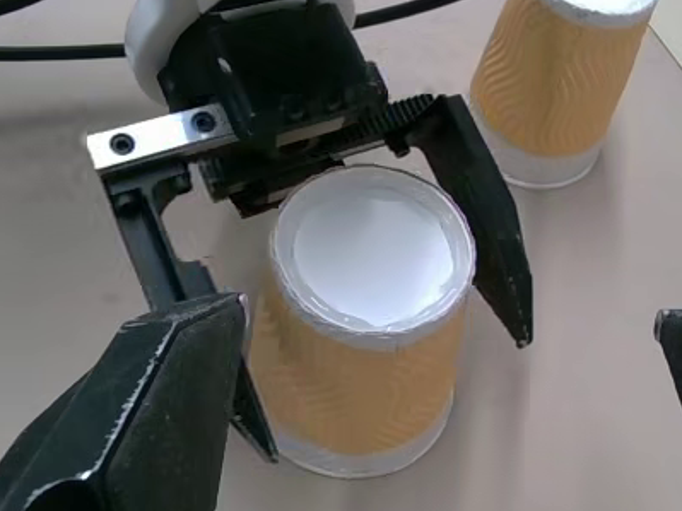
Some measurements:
The z-distance from the camera to pixel (323, 347) is 166 millimeters.
In camera coordinates, pixel (407, 400) has a depth of 182 millimeters.
Pixel (609, 253) appears at a camera distance of 282 millimeters.
distance from pixel (323, 347) to pixel (368, 448) is roughly 46 millimeters
Seen from the camera, pixel (137, 11) lies at a depth of 180 millimeters.
Between pixel (154, 482) and pixel (9, 252), the greater distance from the camera belongs to pixel (9, 252).
The camera depth at pixel (368, 448) is 195 millimeters.
